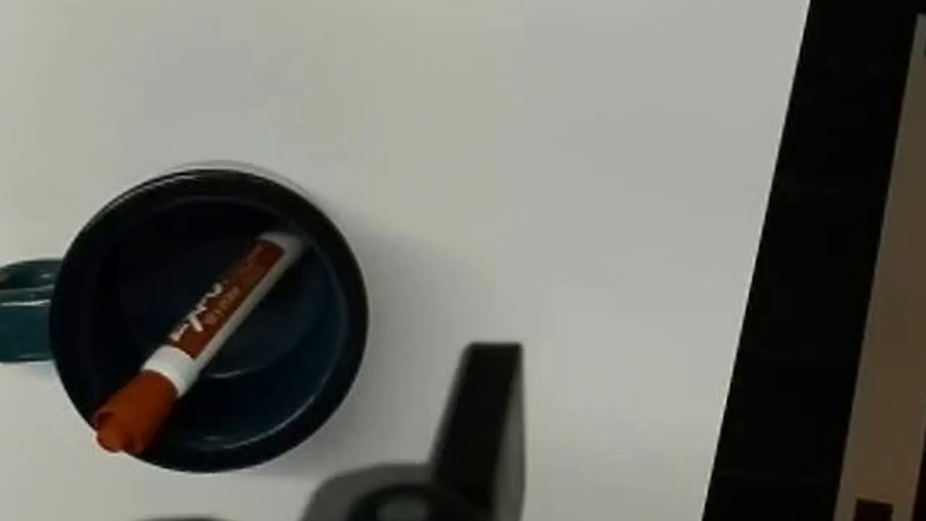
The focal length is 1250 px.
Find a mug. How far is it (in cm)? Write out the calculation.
Position in the image: (82, 310)
Opposite edges: (108, 205), (259, 464)
Apparent size = √((259 - 108)² + (464 - 205)²) = 300 px
Physical size ≈ 10.1 cm
Depth = focal length × physical size / apparent size = 1250 × 10.1 / 300 = 42.1 cm
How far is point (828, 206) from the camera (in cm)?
143.3
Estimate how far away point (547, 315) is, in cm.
55.3
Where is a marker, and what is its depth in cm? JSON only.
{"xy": [135, 412], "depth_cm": 40.7}
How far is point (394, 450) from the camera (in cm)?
54.5
